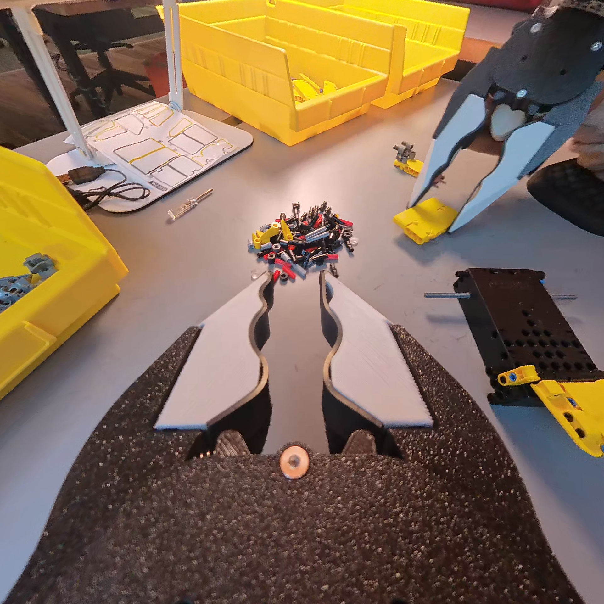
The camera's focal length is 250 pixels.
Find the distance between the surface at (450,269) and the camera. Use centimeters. 24.5 centimeters
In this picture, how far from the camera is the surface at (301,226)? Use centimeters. 25.4 centimeters
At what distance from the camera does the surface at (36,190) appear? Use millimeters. 155 millimeters
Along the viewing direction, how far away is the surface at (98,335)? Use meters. 0.194 meters
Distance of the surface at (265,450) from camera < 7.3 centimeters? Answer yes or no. no
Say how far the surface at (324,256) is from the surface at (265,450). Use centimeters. 16.3 centimeters
